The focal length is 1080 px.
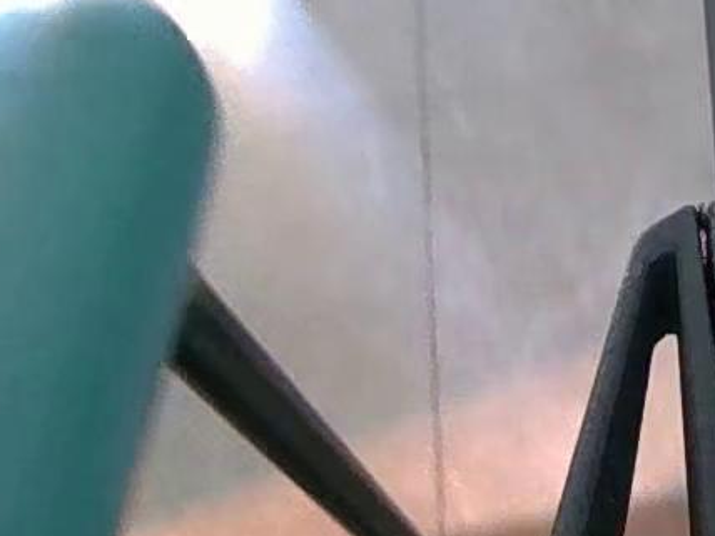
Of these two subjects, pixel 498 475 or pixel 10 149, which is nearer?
pixel 10 149

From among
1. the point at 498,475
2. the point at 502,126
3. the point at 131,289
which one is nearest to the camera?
the point at 131,289

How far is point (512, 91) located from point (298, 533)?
25.08 inches

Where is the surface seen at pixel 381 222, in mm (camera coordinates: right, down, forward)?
(34, -51, 1263)

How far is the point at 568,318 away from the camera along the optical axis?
3.562ft

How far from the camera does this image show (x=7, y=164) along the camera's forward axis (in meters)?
0.39

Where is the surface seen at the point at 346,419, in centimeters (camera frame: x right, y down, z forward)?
(-0.5, 14.9, 108.3)

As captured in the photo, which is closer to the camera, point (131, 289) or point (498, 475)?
point (131, 289)

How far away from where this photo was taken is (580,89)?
1.33m

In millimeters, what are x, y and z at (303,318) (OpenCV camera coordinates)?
(-50, 54, 1196)

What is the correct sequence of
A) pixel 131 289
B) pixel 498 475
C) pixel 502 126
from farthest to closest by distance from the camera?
pixel 502 126 → pixel 498 475 → pixel 131 289

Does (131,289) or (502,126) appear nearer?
(131,289)

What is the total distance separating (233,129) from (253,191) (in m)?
0.14

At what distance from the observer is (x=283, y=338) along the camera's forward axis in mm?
1181

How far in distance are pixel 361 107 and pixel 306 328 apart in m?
0.37

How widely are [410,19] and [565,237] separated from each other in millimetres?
515

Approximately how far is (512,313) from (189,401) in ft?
1.11

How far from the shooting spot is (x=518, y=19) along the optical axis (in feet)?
4.83

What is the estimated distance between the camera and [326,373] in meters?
1.13

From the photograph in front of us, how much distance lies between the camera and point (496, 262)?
1168mm

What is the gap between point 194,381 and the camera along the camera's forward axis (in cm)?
56.0

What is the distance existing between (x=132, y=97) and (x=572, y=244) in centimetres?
79.9

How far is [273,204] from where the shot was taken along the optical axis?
1.34 meters
